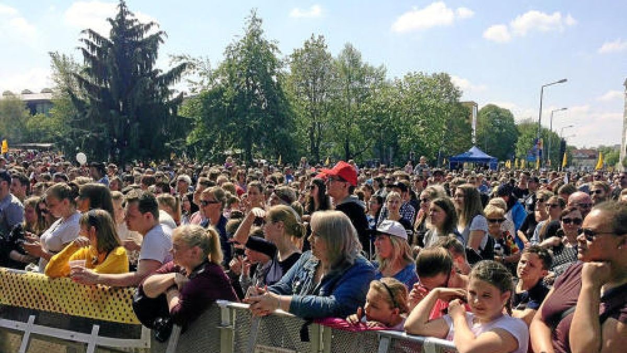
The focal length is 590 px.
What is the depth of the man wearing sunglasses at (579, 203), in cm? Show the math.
Edges: (569, 195), (590, 209)
Physical size ≈ 27.0 cm
Apparent size = √((590 - 569)² + (209 - 195)²) = 25 px
Depth = focal length · physical size / apparent size = 590 · 27.0 / 25 = 637.2 cm
